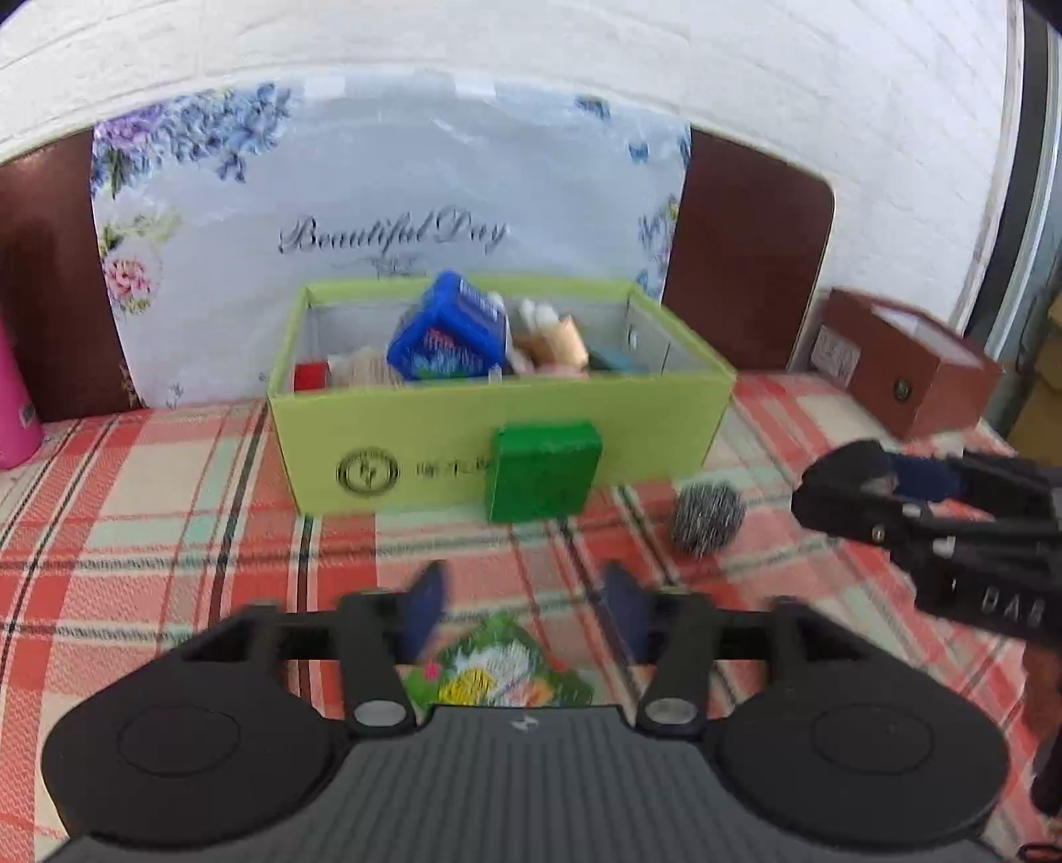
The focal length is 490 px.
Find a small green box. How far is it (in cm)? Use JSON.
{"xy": [539, 474], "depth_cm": 27.3}
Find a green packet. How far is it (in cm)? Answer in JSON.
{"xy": [496, 666], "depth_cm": 20.5}
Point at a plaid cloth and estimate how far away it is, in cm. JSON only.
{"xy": [145, 526], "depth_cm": 24.5}
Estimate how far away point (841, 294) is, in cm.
48.6
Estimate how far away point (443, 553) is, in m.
0.273
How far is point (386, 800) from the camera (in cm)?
4.3
